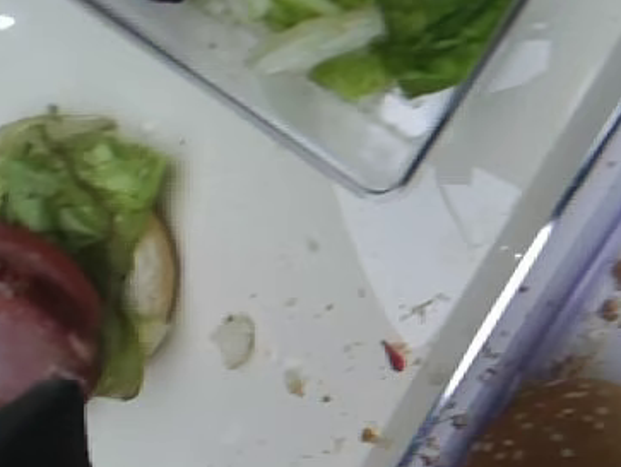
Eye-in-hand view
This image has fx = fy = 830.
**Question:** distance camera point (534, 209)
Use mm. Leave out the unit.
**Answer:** 242

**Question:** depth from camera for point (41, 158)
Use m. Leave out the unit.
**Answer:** 0.261

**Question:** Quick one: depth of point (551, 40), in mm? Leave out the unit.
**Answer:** 229

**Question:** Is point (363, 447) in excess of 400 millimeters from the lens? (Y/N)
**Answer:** N

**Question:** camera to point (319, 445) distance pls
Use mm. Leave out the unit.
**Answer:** 285

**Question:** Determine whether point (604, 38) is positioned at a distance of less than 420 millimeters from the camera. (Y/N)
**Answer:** Y

